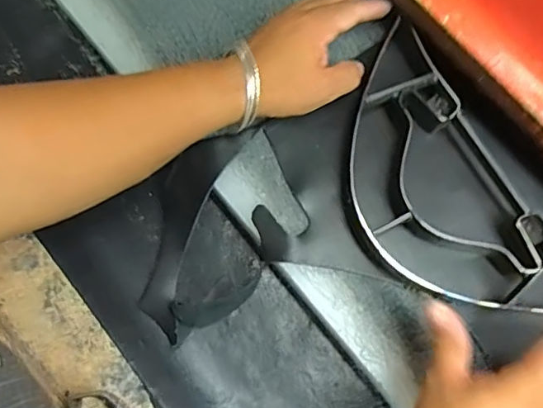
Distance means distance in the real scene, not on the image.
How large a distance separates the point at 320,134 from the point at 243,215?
0.093m

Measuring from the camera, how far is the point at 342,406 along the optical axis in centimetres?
44.4

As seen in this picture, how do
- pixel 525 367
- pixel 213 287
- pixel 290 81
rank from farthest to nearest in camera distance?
pixel 213 287, pixel 290 81, pixel 525 367

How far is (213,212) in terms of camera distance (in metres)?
0.483

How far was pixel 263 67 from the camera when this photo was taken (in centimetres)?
41.1

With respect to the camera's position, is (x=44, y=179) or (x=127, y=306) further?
(x=127, y=306)

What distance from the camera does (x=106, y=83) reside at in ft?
1.217

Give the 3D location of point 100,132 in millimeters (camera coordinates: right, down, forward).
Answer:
(-112, -47, 360)

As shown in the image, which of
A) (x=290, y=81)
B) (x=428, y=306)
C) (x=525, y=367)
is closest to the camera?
(x=525, y=367)

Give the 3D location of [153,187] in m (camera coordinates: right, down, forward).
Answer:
(-0.104, -0.015, 0.481)

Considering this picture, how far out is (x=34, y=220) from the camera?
1.185 ft

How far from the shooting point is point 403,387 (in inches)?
16.12

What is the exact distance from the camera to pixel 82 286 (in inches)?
17.22

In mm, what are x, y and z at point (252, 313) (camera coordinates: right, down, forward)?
(-16, 91, 457)

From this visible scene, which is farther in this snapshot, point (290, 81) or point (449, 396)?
point (290, 81)

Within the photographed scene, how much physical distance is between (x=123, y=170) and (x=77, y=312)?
0.443 feet

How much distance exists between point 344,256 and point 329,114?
118 mm

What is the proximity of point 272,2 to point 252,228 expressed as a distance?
8.09 inches

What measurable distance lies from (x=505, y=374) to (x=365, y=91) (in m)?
0.224

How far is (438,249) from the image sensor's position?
17.34 inches

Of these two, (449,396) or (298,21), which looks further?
(298,21)

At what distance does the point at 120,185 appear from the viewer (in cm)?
39.1

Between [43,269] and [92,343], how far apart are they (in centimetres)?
7.3
